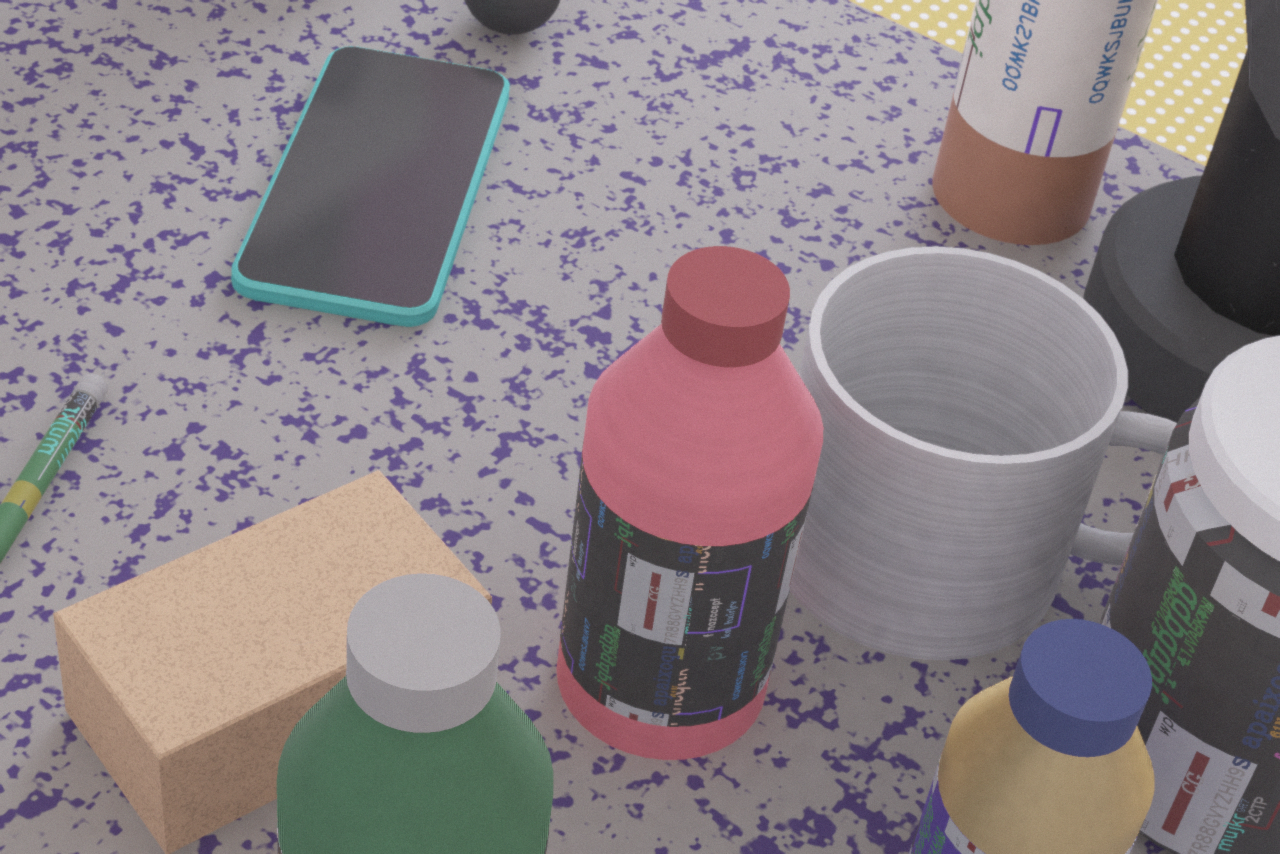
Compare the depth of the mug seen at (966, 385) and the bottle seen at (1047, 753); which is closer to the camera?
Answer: In the depth comparison of the mug seen at (966, 385) and the bottle seen at (1047, 753), the closer one is the bottle.
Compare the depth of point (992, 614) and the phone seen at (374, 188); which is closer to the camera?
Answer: In the depth comparison of point (992, 614) and the phone seen at (374, 188), the closer one is point (992, 614).
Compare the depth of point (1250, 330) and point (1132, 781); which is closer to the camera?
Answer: In the depth comparison of point (1250, 330) and point (1132, 781), the closer one is point (1132, 781).
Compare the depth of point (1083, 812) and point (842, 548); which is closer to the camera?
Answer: In the depth comparison of point (1083, 812) and point (842, 548), the closer one is point (1083, 812).
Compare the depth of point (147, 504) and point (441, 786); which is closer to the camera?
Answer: In the depth comparison of point (147, 504) and point (441, 786), the closer one is point (441, 786).
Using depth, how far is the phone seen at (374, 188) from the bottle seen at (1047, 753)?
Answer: Going straight from the phone seen at (374, 188) to the bottle seen at (1047, 753) covers 14.2 in.
